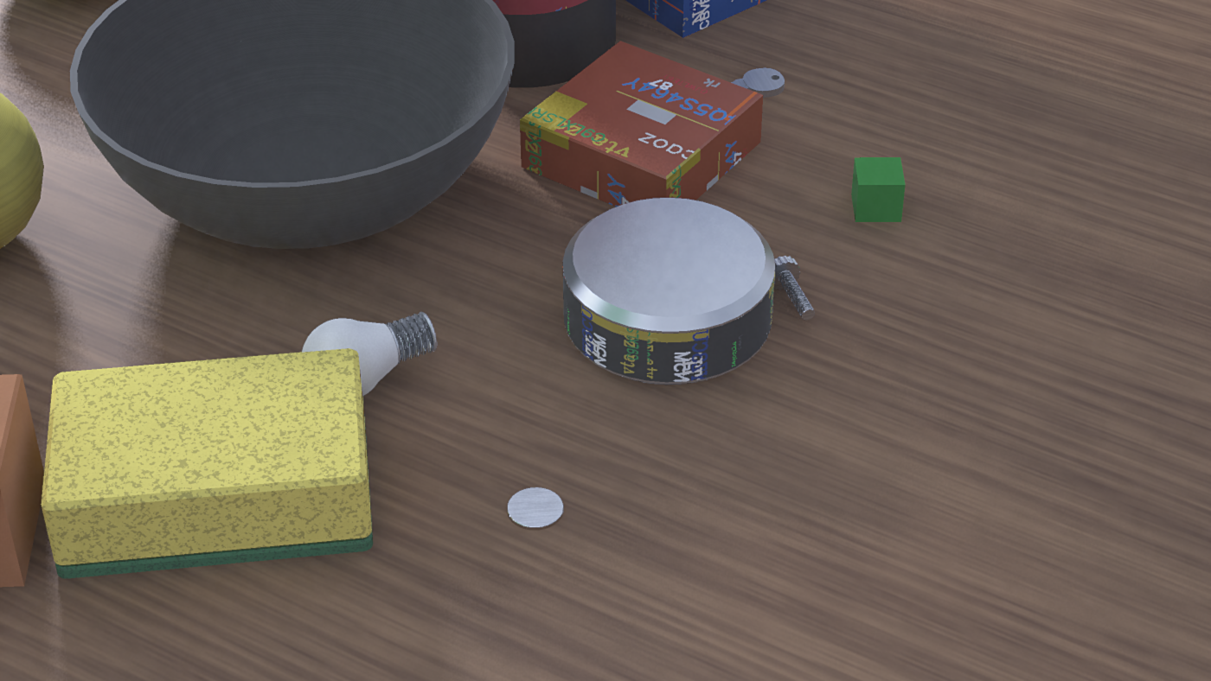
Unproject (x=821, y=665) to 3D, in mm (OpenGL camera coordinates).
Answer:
(75, -113, -770)

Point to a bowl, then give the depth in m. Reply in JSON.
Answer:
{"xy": [292, 109], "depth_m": 1.017}

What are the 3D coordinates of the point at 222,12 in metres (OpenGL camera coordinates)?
(-0.173, 0.149, -1.009)

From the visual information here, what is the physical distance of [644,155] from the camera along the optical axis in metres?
0.954

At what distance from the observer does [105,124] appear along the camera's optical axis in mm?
947

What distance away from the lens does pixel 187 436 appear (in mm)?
805

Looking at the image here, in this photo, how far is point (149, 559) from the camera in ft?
2.630

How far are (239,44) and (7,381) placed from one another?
26.5 centimetres

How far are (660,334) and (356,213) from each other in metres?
0.134

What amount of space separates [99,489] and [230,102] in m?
0.277

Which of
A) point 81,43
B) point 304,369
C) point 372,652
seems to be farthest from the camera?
point 81,43

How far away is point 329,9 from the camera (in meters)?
1.020

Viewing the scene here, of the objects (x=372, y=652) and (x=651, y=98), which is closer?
(x=372, y=652)

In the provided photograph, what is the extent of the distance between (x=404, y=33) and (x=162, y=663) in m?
0.353

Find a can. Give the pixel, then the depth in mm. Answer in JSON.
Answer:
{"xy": [668, 290], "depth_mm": 872}

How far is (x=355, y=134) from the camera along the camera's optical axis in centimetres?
100.7

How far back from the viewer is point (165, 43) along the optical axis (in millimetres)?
995

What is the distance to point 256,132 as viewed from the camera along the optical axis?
1.006 m

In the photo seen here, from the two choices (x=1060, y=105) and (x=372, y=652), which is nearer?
(x=372, y=652)
